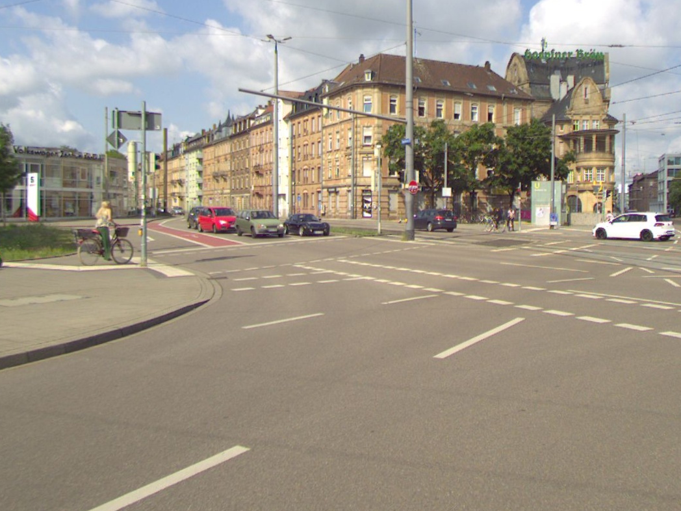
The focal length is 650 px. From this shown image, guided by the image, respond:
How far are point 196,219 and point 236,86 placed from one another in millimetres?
15232

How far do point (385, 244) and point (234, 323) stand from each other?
57.5ft

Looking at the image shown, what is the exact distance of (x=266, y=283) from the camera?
14.1 metres

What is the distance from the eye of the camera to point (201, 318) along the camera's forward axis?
9.42 m

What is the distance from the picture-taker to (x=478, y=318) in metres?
8.95

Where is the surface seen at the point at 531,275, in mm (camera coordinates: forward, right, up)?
(14840, 4433, -433)

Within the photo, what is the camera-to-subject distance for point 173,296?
469 inches

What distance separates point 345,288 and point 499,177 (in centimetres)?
6415

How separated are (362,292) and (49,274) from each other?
25.7ft

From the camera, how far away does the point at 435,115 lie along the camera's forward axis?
76.8 m

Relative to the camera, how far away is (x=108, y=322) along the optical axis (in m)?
8.69

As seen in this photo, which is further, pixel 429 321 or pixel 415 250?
pixel 415 250

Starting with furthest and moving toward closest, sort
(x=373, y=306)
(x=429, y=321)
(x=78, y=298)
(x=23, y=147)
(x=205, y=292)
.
(x=23, y=147) → (x=205, y=292) → (x=78, y=298) → (x=373, y=306) → (x=429, y=321)

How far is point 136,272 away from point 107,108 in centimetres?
469

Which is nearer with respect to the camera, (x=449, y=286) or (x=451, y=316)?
(x=451, y=316)

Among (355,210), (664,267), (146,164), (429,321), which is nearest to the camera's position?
(429,321)

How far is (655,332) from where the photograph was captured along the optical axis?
25.9 feet

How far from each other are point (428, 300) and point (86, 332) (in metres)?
5.42

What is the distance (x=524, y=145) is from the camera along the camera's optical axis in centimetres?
6966

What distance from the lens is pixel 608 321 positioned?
28.3ft

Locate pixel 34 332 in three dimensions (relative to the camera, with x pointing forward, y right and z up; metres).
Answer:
(7.95, -3.68, -0.88)

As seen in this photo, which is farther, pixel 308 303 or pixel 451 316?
pixel 308 303

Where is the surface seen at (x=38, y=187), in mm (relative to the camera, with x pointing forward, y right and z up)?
(66453, -30872, 6699)
